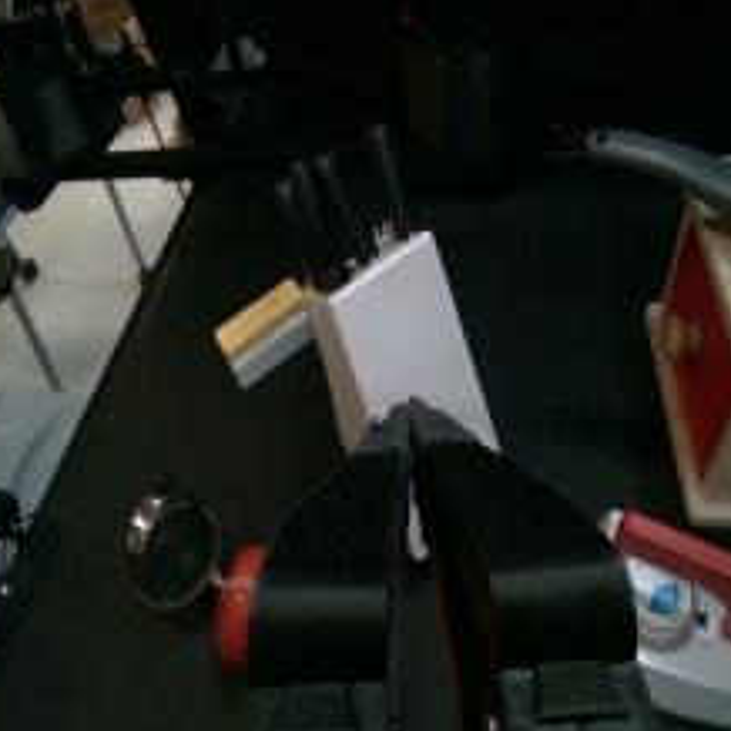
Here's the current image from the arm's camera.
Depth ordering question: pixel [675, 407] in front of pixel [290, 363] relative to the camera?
yes
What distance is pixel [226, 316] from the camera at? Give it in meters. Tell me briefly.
0.503 metres.
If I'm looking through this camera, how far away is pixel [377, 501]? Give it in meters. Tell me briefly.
0.091 metres from the camera.
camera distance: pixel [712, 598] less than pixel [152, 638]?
yes
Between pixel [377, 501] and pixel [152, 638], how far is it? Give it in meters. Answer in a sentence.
It's about 0.307 metres.
